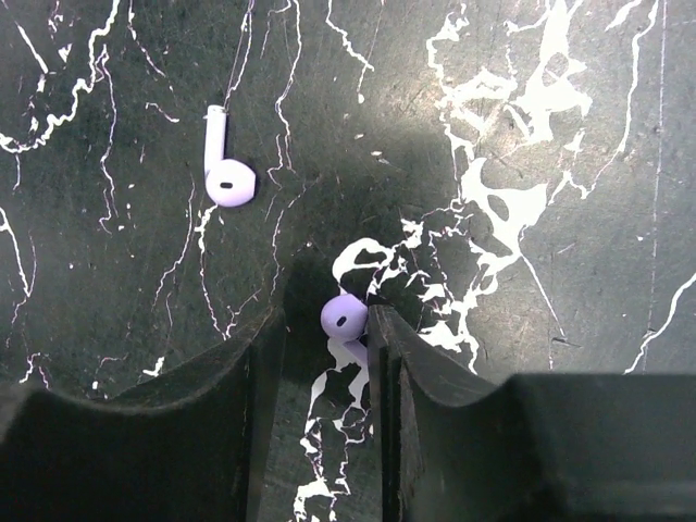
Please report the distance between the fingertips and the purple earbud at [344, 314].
0.007 metres

